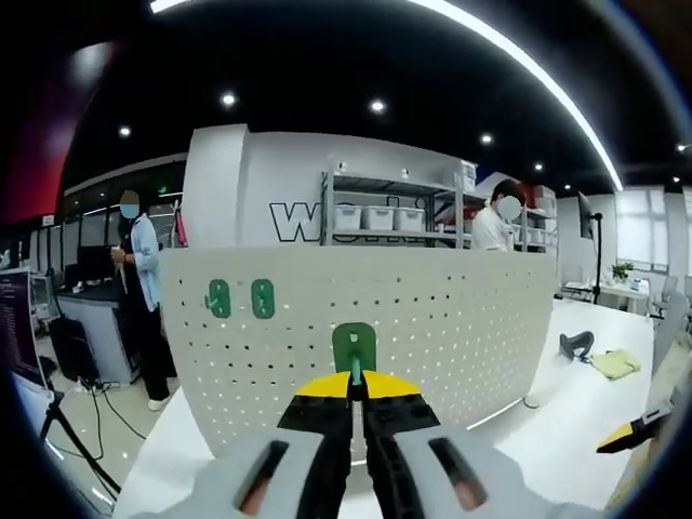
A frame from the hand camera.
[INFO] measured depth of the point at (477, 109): 2.11m
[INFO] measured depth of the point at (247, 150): 2.29m
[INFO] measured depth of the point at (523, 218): 2.74m
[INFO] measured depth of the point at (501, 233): 1.44m
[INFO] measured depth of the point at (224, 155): 2.04m
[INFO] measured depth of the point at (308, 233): 2.61m
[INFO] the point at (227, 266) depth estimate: 0.22m
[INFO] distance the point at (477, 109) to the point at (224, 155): 3.15m
